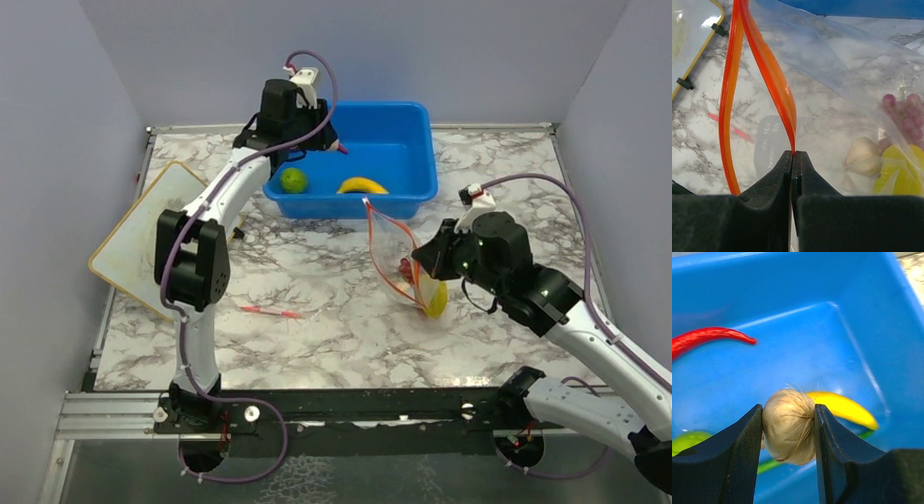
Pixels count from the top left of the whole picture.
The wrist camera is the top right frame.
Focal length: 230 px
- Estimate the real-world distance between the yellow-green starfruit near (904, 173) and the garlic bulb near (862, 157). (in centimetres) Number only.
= 6.9
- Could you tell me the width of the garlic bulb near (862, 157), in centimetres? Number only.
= 4.9
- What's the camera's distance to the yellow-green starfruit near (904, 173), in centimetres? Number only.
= 27.8
